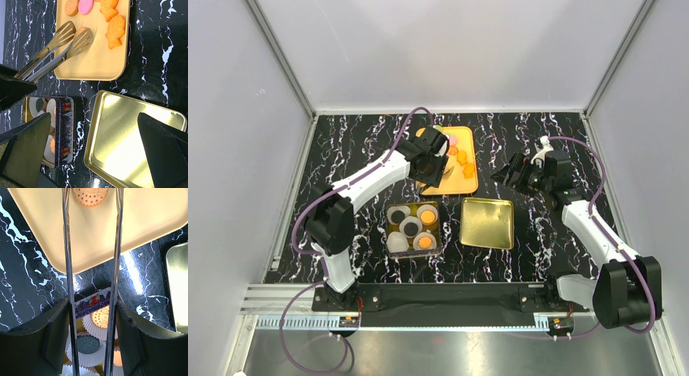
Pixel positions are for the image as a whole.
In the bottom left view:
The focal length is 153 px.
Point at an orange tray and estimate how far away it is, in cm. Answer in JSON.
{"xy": [145, 219], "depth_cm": 21.7}
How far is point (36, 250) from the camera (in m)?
0.237
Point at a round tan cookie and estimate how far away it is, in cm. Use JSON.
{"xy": [89, 195], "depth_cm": 19.8}
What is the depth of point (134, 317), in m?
0.097
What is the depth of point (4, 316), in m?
0.280
